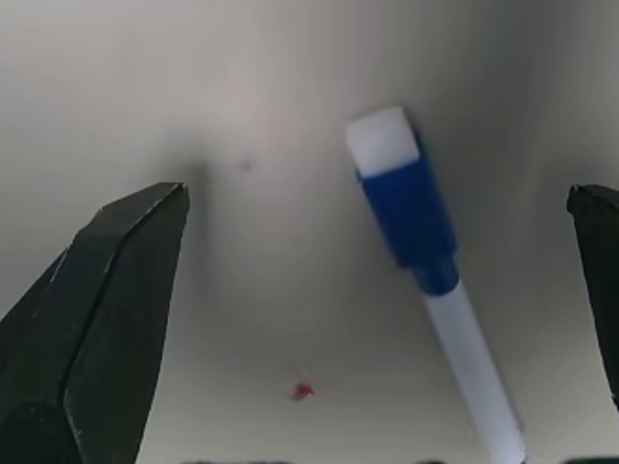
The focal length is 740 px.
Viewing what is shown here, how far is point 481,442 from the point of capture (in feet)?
0.643

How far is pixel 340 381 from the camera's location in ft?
0.584

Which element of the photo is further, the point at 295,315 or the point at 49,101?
the point at 295,315

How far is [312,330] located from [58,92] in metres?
0.076

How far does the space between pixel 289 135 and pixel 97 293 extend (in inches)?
2.13

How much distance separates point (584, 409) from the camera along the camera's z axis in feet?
0.619

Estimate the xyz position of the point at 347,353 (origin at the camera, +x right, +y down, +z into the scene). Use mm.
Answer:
(9, 27, 172)

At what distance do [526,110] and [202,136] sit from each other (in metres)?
0.059

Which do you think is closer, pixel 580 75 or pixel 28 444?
pixel 28 444

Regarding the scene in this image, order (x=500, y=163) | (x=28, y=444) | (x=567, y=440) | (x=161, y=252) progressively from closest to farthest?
(x=28, y=444) → (x=161, y=252) → (x=500, y=163) → (x=567, y=440)

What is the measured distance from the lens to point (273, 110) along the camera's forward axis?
0.426 ft

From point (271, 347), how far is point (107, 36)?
3.19 inches

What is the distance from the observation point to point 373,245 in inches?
5.95

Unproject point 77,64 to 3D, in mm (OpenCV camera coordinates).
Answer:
(-39, -29, 122)

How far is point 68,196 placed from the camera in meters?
0.140

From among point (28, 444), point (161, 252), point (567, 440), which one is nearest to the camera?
point (28, 444)

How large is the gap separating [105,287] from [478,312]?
9.6 centimetres

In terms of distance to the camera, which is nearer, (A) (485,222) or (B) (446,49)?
(B) (446,49)

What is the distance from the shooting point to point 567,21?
121 millimetres

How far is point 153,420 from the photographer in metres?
0.185

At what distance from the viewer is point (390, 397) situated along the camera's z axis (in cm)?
18.3

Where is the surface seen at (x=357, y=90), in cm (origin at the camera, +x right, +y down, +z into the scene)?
(0.9, -2.5, 12.8)
